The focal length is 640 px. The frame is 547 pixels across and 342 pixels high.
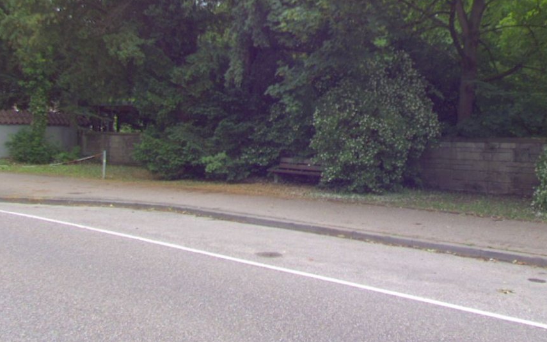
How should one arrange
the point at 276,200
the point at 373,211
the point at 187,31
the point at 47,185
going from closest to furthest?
1. the point at 373,211
2. the point at 276,200
3. the point at 47,185
4. the point at 187,31

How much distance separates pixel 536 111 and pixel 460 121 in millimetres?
1869

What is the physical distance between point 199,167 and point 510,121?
8.13 m

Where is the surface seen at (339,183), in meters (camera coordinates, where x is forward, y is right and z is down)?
(15.74, 1.64, 0.29)

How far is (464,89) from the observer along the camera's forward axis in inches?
622

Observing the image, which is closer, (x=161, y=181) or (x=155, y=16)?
(x=155, y=16)

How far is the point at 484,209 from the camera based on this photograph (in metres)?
12.0

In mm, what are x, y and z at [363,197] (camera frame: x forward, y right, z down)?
(13822, 1943, 559)

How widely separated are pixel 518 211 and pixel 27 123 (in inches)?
774

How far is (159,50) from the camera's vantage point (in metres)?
17.2

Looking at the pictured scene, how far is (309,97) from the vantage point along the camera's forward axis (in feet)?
45.6

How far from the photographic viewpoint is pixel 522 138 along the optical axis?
47.4 feet

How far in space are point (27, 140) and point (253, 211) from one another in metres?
15.0

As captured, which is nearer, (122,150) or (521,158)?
(521,158)

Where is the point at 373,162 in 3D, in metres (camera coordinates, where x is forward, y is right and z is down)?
(13.67, 2.17, -0.18)

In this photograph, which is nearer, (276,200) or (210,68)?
(276,200)

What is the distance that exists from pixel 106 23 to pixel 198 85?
3588 mm

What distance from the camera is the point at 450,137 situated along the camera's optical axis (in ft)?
56.9

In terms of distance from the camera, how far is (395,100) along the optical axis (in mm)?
14457

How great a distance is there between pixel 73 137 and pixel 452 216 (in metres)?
18.8

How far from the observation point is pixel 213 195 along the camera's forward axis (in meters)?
14.3

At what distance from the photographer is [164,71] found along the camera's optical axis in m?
17.8

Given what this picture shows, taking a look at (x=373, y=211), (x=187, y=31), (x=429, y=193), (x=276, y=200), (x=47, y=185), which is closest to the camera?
(x=373, y=211)
